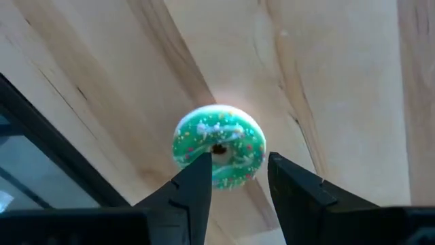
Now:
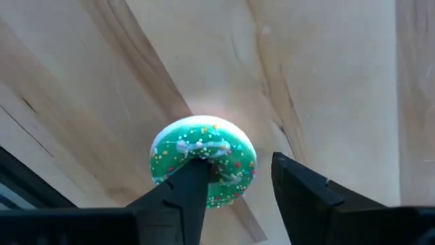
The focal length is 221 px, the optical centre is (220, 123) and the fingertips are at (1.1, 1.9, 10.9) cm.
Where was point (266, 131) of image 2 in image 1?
[281, 121]
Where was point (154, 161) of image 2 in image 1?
[177, 141]
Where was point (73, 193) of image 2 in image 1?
[110, 174]
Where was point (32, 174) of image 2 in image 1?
[79, 155]
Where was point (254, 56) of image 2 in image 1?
[273, 55]
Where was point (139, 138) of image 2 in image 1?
[167, 121]
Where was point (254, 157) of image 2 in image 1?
[264, 142]
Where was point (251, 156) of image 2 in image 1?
[261, 140]
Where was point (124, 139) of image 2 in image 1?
[154, 122]
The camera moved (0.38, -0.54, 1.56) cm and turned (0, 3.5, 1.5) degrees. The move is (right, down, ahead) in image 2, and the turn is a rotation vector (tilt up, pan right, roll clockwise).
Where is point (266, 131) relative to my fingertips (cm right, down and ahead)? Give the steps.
Match in image 1: (281, 121)
Lens distortion: small
With the camera's turn undone = (281, 121) rotated by (0, -3.5, -1.5) degrees = (267, 120)
Shift in y = 120 − 131 = -11 px
Pixels from centre = 120 − 123 = -3 px
Depth = (focal length × move down − pixels from centre × move ahead) ÷ shift = (221 × (-0.54) − (-3) × 1.56) ÷ (-11) = (-119.34 − (-4.68)) ÷ (-11) = -114.66 ÷ (-11) = 10.4 cm
Right of the camera = (x − centre x) × depth ÷ focal length = (266 − 220) × 10.4 ÷ 221 = 2.2 cm
Down from the camera = (y − centre y) × depth ÷ focal length = (131 − 123) × 10.4 ÷ 221 = 0.4 cm
From the fingertips = (right, down, depth) − fingertips = (2.2, 0.4, 10.4) − (1.1, 1.9, 10.9) = (1.1, -1.5, -0.5) cm
Between the fingers? maybe
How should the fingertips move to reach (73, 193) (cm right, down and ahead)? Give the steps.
Match in image 1: (110, 174)
Lens distortion: small, but the point shifts too little to triangulate reliably
Estimated depth ≈ 12.8 cm
Right of the camera ≈ -8.7 cm
Down from the camera ≈ 4.1 cm
From the fingertips = (right, down, depth) − fingertips = (-8.7, 4.1, 12.8) − (1.1, 1.9, 10.9) = (-9.8, 2.2, 1.9) cm
Between the fingers? no
